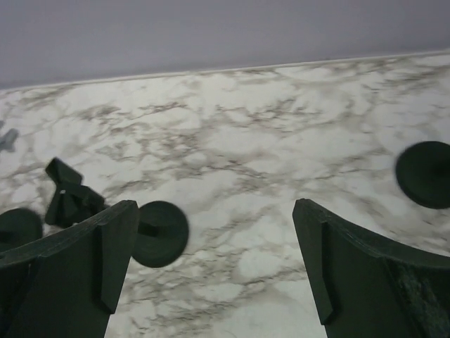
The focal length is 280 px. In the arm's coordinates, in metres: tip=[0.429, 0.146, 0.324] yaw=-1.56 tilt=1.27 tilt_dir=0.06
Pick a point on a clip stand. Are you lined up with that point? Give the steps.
Clip stand: pixel (163, 232)
Spot straight below the gripper: (257, 258)
Offset right in the image ≈ -0.147 m
Offset up in the image ≈ 0.043 m
Image right, in the arm's axes = (cos(yaw), sin(yaw)) = (cos(-1.56), sin(-1.56)) = (0.011, -1.000)
Image up, in the arm's axes = (-sin(yaw), cos(yaw)) = (1.000, 0.011)
Move = offset right × image right + offset up × image up = -0.147 × (0.011, -1.000) + 0.043 × (1.000, 0.011) = (0.041, 0.147) m
Target = tip + move = (0.429, 0.146) + (0.041, 0.147) = (0.470, 0.293) m
Distance to move = √(0.041² + 0.147²) = 0.153 m
Lined up (within 0.02 m)? 0.153 ≥ 0.02, so no
